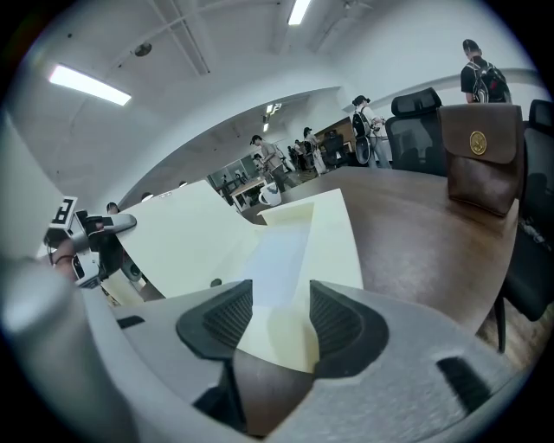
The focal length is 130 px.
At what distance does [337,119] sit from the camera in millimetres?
3014

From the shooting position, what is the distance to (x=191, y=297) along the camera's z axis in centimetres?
6.5

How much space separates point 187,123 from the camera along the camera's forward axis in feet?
6.479

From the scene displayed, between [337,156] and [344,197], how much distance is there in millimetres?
2927

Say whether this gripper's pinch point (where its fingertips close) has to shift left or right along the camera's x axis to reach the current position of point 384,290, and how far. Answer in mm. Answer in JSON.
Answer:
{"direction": "right", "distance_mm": 134}

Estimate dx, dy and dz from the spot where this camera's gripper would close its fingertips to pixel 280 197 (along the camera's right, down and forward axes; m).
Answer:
(0.015, -0.141, 0.479)

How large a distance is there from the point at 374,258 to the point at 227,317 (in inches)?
7.80

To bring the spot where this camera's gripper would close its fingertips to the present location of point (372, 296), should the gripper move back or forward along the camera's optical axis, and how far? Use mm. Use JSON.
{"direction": "back", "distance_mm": 43}

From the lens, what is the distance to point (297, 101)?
374.1cm

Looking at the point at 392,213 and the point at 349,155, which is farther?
the point at 349,155

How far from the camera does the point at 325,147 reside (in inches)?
105.72

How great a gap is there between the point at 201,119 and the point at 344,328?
321.3cm

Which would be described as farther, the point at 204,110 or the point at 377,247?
the point at 204,110

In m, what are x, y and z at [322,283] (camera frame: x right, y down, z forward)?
(0.036, 0.054, 0.096)

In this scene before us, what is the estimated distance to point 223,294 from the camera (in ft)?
0.253

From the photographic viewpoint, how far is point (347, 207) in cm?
31.7

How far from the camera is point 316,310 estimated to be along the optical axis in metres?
0.091

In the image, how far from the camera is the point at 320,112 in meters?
3.368

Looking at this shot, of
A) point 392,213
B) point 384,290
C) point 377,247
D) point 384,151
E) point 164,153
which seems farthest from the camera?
point 164,153

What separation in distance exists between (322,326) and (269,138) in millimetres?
5714

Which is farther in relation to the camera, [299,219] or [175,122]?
[175,122]

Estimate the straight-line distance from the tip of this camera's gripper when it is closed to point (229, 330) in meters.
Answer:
0.052

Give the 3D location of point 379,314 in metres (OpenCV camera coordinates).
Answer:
(0.049, 0.048, 0.045)

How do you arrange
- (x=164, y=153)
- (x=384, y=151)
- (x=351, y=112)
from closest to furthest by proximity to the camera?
(x=384, y=151) → (x=164, y=153) → (x=351, y=112)

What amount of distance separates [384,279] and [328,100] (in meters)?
4.441

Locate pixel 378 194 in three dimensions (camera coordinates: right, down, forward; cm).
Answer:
(27.3, -6.2, 30.0)

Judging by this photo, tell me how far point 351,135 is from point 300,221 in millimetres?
3961
